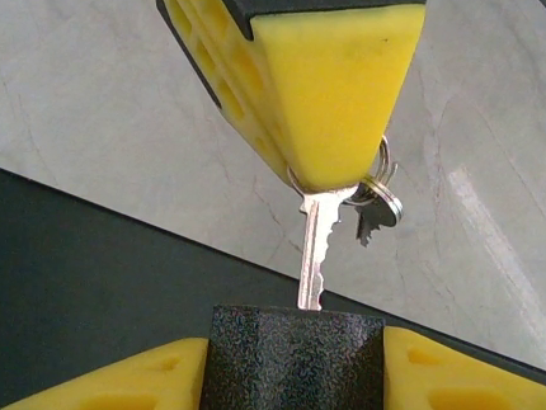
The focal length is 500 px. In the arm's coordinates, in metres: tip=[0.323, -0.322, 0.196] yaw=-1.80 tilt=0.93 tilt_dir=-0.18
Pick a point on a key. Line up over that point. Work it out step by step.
Key: at (320, 206)
Going straight down, the gripper lands at: (290, 364)
Offset right in the picture ≈ 0.006 m
Offset up in the picture ≈ 0.031 m
Picture right, in the arm's axes = (cos(yaw), sin(yaw)) = (cos(-1.80), sin(-1.80)) = (-0.227, -0.974)
Picture up, in the arm's axes = (-sin(yaw), cos(yaw)) = (0.974, -0.227)
Move = offset right × picture right + offset up × picture up = 0.006 × (-0.227, -0.974) + 0.031 × (0.974, -0.227) = (0.029, -0.013) m
New position = tip + move = (0.323, -0.322) + (0.029, -0.013) = (0.352, -0.335) m
Distance to move = √(0.029² + (-0.013)²) = 0.032 m
Lined up already (within 0.02 m)? 0.032 ≥ 0.02, so no
